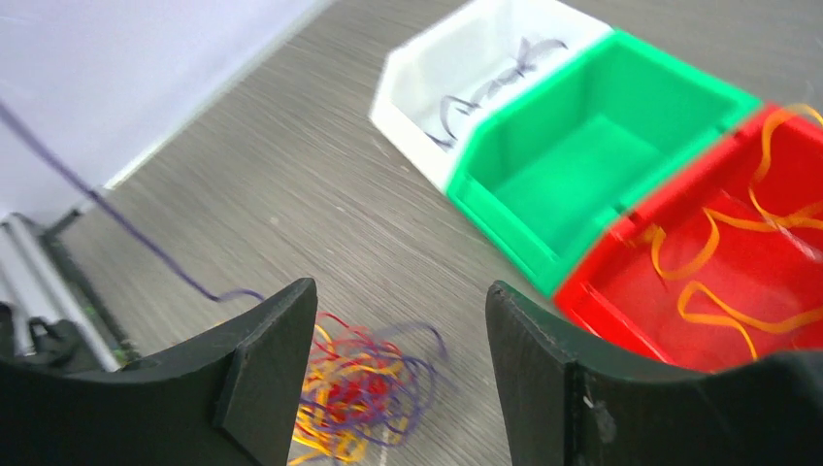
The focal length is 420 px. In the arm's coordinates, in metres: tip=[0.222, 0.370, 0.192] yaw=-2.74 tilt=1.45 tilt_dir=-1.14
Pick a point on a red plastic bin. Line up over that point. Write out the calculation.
Red plastic bin: at (761, 272)
Spot straight below the gripper: (459, 397)
Offset right in the image ≈ 0.215 m
Offset up in the image ≈ 0.069 m
Image right, in the arm's axes = (cos(yaw), sin(yaw)) = (cos(-2.74), sin(-2.74)) = (-0.920, -0.391)
Image up, in the arm's axes = (-sin(yaw), cos(yaw)) = (0.391, -0.920)
Move = offset right × image right + offset up × image up = 0.215 × (-0.920, -0.391) + 0.069 × (0.391, -0.920) = (-0.171, -0.148) m
New position = tip + move = (0.222, 0.370) + (-0.171, -0.148) = (0.051, 0.222) m
Length of the move = √((-0.171)² + (-0.148)²) = 0.226 m
Lined up to begin with (within 0.02 m)? 0.226 ≥ 0.02, so no
